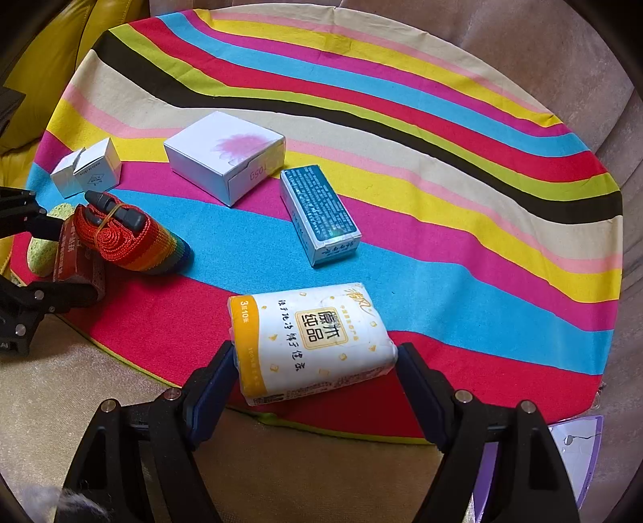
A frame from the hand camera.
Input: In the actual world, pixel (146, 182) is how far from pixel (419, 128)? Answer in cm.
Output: 35.7 cm
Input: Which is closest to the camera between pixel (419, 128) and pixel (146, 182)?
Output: Pixel (146, 182)
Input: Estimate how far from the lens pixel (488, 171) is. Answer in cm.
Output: 28.3 cm
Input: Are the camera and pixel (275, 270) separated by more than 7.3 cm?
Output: Yes
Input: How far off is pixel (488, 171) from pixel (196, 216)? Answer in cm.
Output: 38.4 cm
